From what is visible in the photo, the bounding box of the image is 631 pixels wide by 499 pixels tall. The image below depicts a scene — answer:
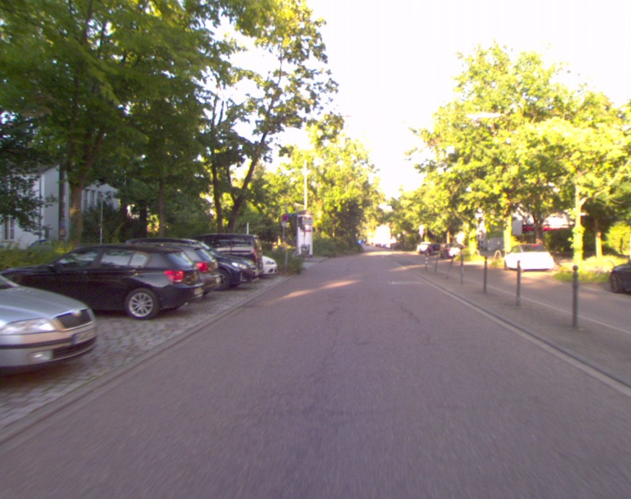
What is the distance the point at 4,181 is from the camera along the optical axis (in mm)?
22705

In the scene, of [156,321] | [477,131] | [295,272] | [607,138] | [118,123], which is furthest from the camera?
[477,131]

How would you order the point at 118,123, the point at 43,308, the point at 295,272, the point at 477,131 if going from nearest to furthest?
the point at 43,308
the point at 118,123
the point at 295,272
the point at 477,131

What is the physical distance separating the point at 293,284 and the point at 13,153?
14217 millimetres

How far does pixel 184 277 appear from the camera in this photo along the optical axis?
406 inches

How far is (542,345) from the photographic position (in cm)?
726

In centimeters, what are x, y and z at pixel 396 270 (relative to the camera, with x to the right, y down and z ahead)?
(433, 107, 2641)

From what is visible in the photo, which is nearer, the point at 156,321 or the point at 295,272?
the point at 156,321

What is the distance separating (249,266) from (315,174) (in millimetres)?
41199

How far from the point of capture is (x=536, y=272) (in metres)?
24.6

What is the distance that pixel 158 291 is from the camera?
999 centimetres

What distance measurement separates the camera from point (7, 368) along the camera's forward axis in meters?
5.35

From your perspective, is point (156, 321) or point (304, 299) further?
point (304, 299)

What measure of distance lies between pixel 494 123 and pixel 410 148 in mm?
5778

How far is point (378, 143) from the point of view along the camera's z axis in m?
56.3

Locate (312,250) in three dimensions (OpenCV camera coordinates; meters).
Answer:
(0.03, 0.06, 47.03)

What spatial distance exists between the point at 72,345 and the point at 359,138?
5420 cm

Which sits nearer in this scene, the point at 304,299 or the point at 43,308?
the point at 43,308

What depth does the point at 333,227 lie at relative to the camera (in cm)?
6756

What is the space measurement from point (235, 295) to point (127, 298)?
5.45 metres

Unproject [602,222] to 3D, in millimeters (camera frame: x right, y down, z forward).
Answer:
(18974, -1755, 32268)

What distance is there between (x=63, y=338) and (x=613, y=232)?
144ft

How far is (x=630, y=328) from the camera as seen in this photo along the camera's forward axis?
9074 millimetres
